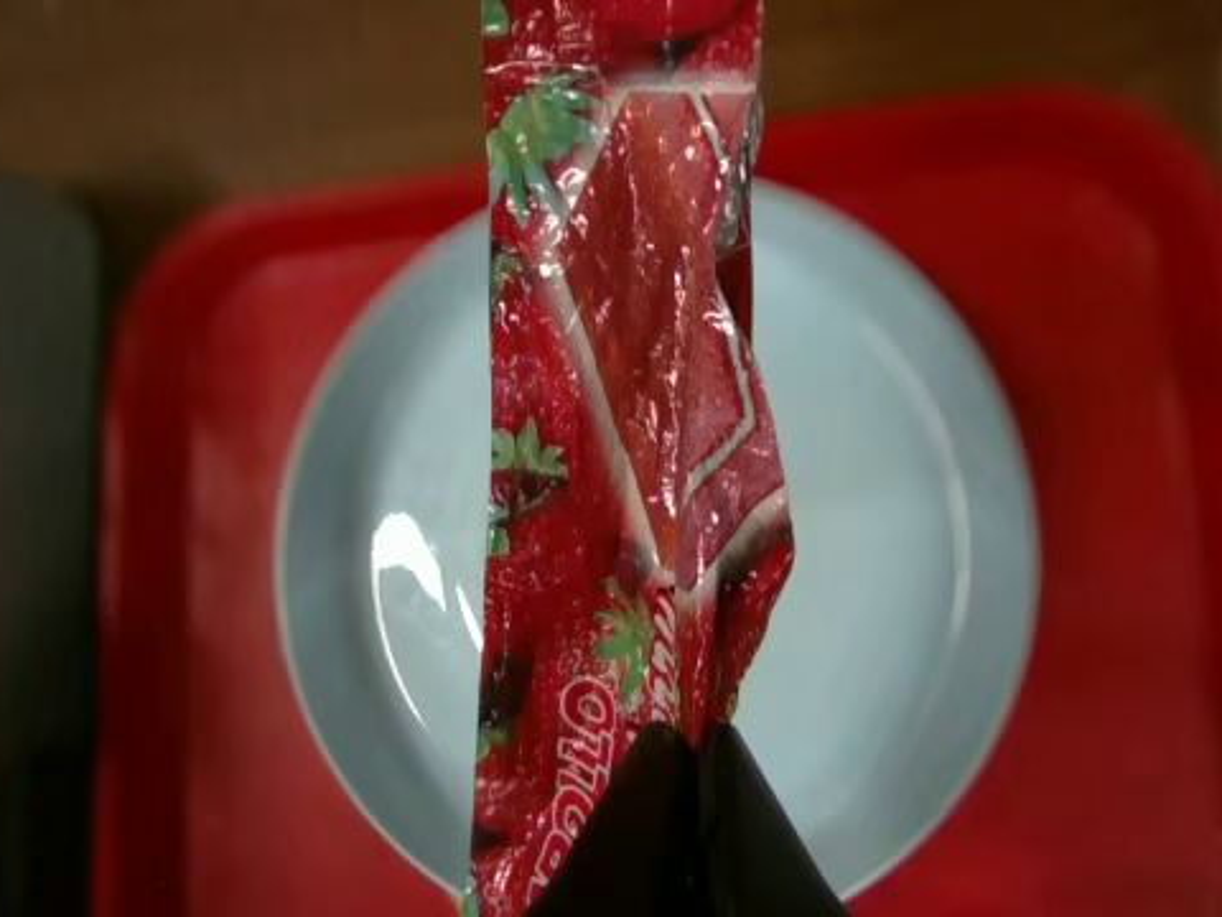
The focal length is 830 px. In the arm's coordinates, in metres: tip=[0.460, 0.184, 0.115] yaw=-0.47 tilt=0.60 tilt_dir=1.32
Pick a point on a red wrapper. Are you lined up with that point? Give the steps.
Red wrapper: at (640, 526)
Going straight down, the gripper lands at: (753, 668)
Offset right in the image: about -0.005 m
Offset up in the image: about 0.027 m
Image right, in the arm's axes = (cos(yaw), sin(yaw)) = (cos(-0.47), sin(-0.47)) = (0.892, -0.453)
Image up, in the arm's axes = (-sin(yaw), cos(yaw)) = (0.453, 0.892)
Move = offset right * image right + offset up * image up = -0.005 * (0.892, -0.453) + 0.027 * (0.453, 0.892) = (0.008, 0.026) m
New position = tip + move = (0.460, 0.184) + (0.008, 0.026) = (0.468, 0.210) m
Distance to move = sqrt(0.008^2 + 0.026^2) = 0.027 m
Lined up (within 0.02 m)? 0.027 >= 0.02, so no
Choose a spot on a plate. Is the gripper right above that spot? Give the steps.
Plate: at (879, 691)
Going straight down, the gripper lands at: (753, 668)
Offset right in the image: about 0.030 m
Offset up in the image: about -0.005 m
Image right, in the arm's axes = (cos(yaw), sin(yaw)) = (cos(-0.47), sin(-0.47)) = (0.892, -0.453)
Image up, in the arm's axes = (-sin(yaw), cos(yaw)) = (0.453, 0.892)
Move = offset right * image right + offset up * image up = 0.030 * (0.892, -0.453) + (-0.005) * (0.453, 0.892) = (0.024, -0.018) m
New position = tip + move = (0.460, 0.184) + (0.024, -0.018) = (0.484, 0.166) m
Distance to move = sqrt(0.024^2 + (-0.018)^2) = 0.030 m
Lined up (within 0.02 m)? 0.030 >= 0.02, so no
